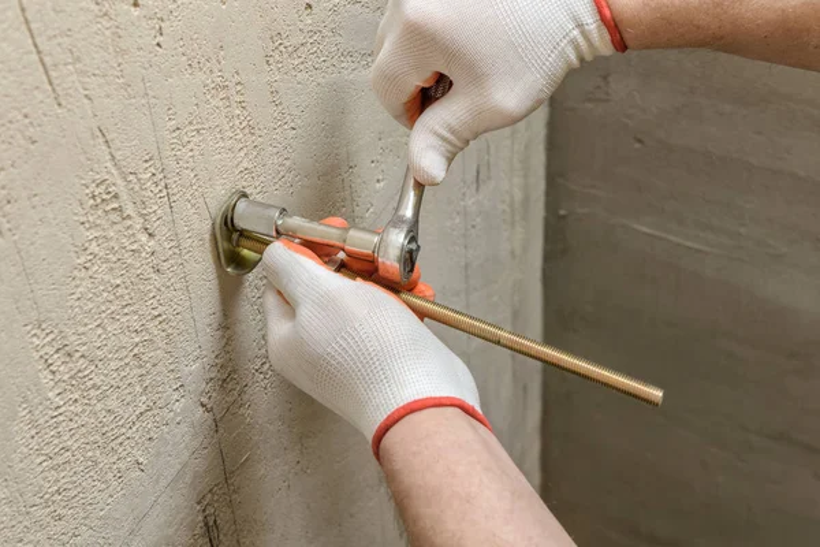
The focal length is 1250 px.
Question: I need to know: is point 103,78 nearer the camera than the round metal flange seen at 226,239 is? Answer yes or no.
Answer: Yes

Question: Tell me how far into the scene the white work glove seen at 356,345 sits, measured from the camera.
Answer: From the viewpoint of this photo, the white work glove seen at 356,345 is 85.3 centimetres away.

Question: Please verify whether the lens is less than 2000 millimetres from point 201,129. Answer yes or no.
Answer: Yes

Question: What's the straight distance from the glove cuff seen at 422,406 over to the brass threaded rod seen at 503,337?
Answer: The distance of the glove cuff seen at 422,406 from the brass threaded rod seen at 503,337 is about 7.5 centimetres.

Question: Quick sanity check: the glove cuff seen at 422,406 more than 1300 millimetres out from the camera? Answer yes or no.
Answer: No

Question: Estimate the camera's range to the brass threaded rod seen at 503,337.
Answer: Seen from the camera, the brass threaded rod seen at 503,337 lies at a depth of 85.6 centimetres.

